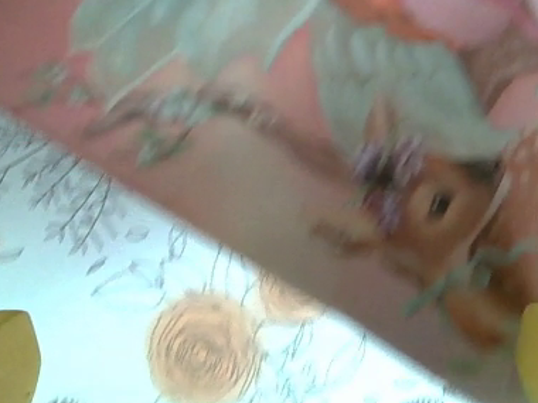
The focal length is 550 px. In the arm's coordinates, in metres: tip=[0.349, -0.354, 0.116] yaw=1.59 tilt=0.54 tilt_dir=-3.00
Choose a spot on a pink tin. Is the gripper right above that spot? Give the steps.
Pink tin: pixel (377, 45)
Going straight down, the gripper lands at: (282, 315)
Error right in the image ~ 0.019 m
Error up in the image ~ 0.051 m
Image right, in the arm's axes = (cos(yaw), sin(yaw)) = (cos(1.59), sin(1.59)) = (-0.019, 1.000)
Image up, in the arm's axes = (-sin(yaw), cos(yaw)) = (-1.000, -0.019)
Move = error right * image right + error up * image up = 0.019 * (-0.019, 1.000) + 0.051 * (-1.000, -0.019) = (-0.051, 0.018) m
Target = tip + move = (0.349, -0.354) + (-0.051, 0.018) = (0.298, -0.336) m
Length of the move = sqrt((-0.051)**2 + 0.018**2) = 0.054 m
Lined up (within 0.02 m)? 0.054 >= 0.02, so no
